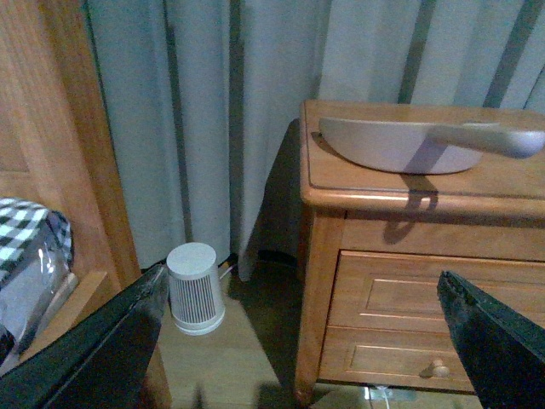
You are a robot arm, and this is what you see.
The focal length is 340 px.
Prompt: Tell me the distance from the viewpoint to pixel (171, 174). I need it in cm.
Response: It's roughly 83.4cm from the lens.

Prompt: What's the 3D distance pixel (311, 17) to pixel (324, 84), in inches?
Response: Estimated: 5.0in.

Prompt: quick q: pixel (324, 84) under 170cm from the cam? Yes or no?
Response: yes

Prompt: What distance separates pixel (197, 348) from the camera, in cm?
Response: Roughly 78.0cm.

